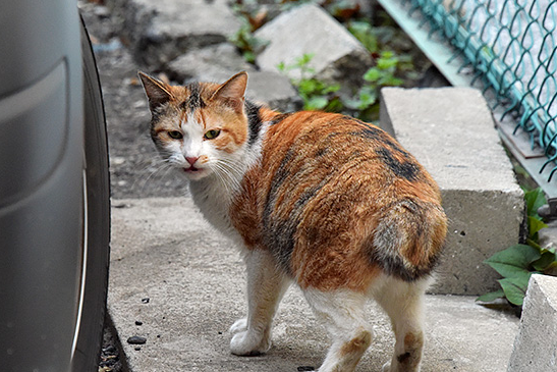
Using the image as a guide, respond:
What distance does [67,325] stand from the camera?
1.71 m

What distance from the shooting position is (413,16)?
5499 mm

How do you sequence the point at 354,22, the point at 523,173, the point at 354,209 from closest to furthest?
the point at 354,209 < the point at 523,173 < the point at 354,22

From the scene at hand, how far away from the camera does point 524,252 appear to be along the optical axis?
3282mm

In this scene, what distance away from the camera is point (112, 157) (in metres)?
4.85

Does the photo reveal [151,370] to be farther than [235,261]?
No

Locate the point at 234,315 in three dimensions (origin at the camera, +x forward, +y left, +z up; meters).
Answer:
(3.08, 0.17, -0.50)

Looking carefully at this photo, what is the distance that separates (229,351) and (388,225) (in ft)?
2.77

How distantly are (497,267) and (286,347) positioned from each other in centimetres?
95

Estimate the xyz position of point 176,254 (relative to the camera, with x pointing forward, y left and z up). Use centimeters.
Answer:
(351, 45, -30)

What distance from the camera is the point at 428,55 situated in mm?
4988

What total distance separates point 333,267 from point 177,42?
3.81m

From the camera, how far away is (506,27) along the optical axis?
4.13 meters

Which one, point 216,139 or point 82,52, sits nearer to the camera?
point 82,52

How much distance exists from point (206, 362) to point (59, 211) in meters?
1.28

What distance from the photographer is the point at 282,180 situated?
2653 mm

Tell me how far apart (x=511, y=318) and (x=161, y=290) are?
138 cm

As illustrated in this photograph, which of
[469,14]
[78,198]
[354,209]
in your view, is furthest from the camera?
[469,14]

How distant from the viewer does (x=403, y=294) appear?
250cm

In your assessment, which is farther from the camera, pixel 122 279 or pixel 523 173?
pixel 523 173

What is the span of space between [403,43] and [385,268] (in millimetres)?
3838

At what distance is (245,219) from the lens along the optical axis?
274 cm

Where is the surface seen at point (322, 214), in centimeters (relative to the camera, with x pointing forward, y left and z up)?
(245, -13, -9)
